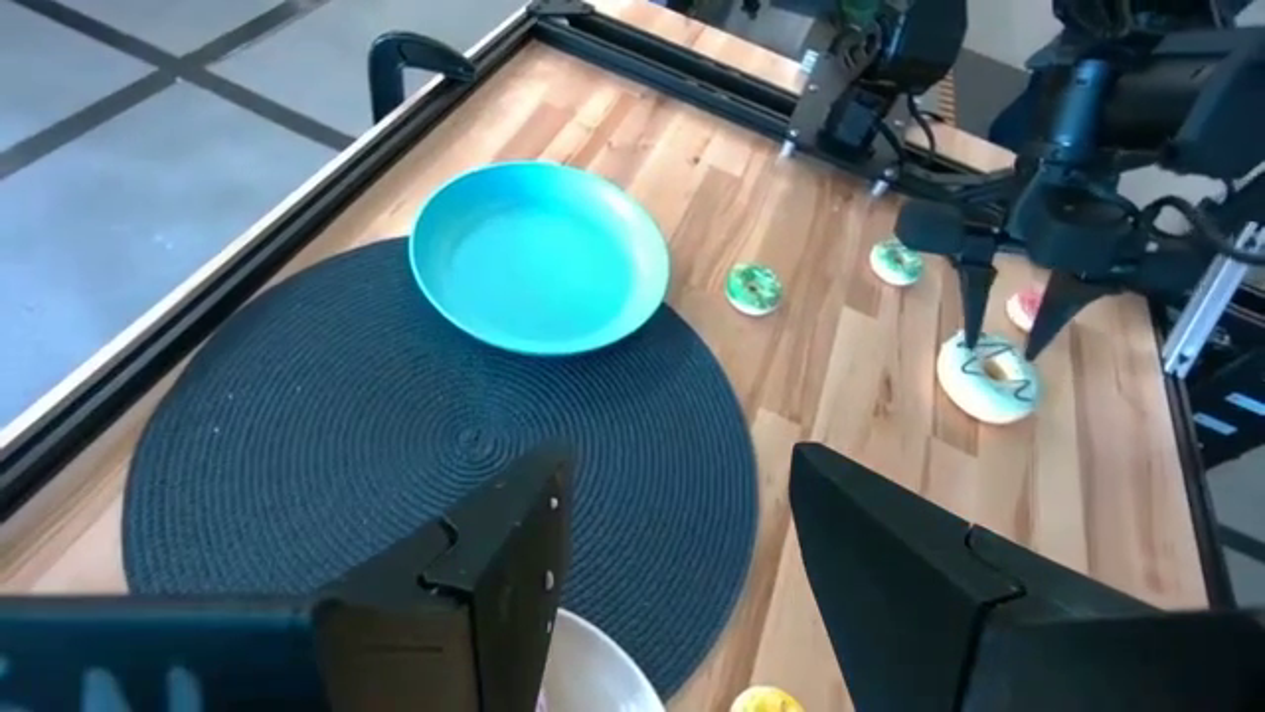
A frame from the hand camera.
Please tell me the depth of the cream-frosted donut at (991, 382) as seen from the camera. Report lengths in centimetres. Roughly 53.3cm.
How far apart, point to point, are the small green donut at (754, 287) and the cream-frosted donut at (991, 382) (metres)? ~0.213m
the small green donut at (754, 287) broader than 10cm no
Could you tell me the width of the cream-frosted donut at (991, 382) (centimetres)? Somewhere near 8.6cm.
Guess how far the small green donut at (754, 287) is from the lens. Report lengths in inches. I'd say 22.1in.
